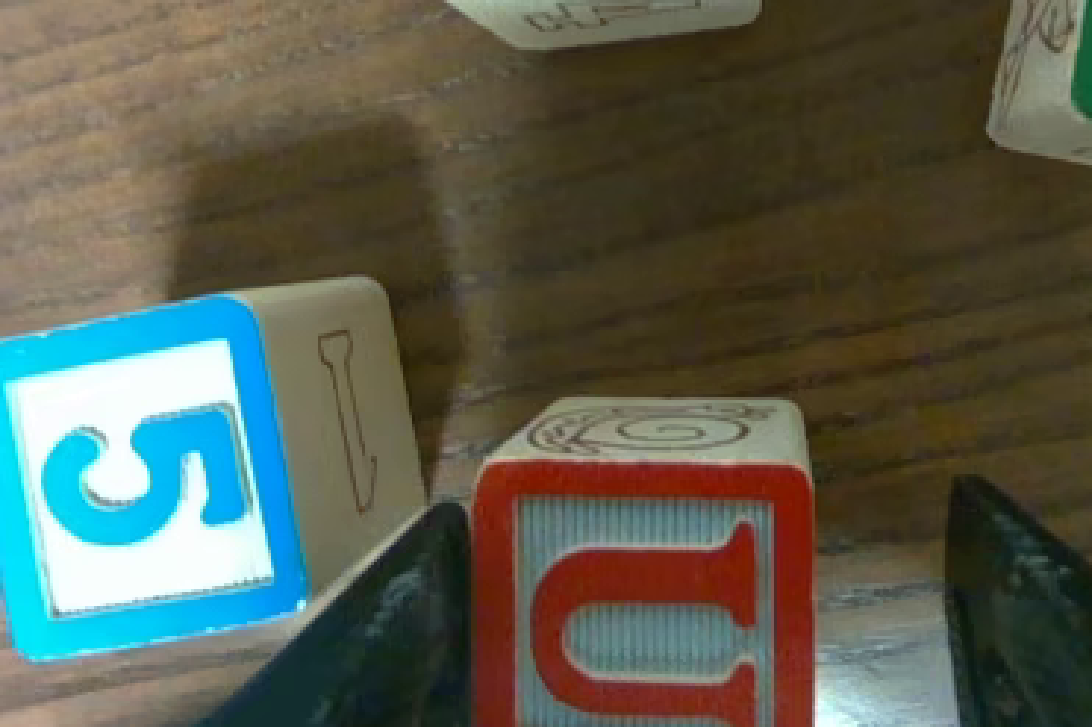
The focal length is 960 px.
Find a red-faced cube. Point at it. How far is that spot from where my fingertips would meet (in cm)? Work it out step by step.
Where the fingertips would meet: at (683, 582), depth ≈ 9.5 cm
Red-faced cube: at (646, 495), depth ≈ 8.1 cm
Ahead = object depth − fingertip depth = 8.1 − 9.5 = -1.4 cm
Right of the fingertips ≈ -0.3 cm
Down from the fingertips ≈ -1.2 cm
Straight-line distance = √(ahead² + right² + down²) = √((-1.4)² + (-0.3)² + (-1.2)²) = 1.9 cm
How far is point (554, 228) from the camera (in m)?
0.114
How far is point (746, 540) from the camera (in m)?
0.080
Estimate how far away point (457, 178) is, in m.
0.115
